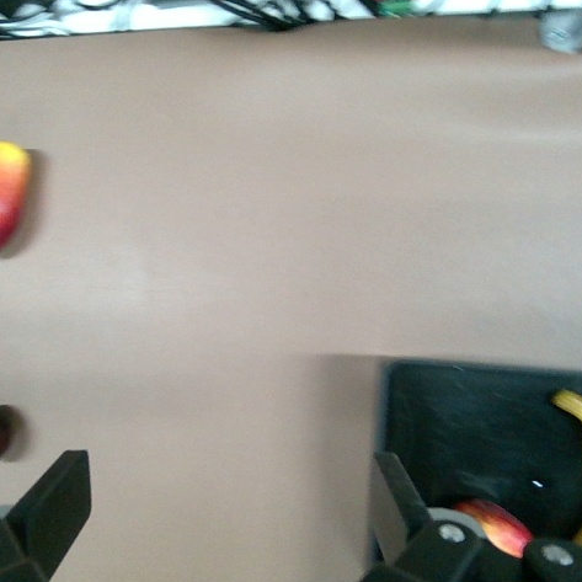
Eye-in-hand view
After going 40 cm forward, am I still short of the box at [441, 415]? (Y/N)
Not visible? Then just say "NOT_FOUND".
N
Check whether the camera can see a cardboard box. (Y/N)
N
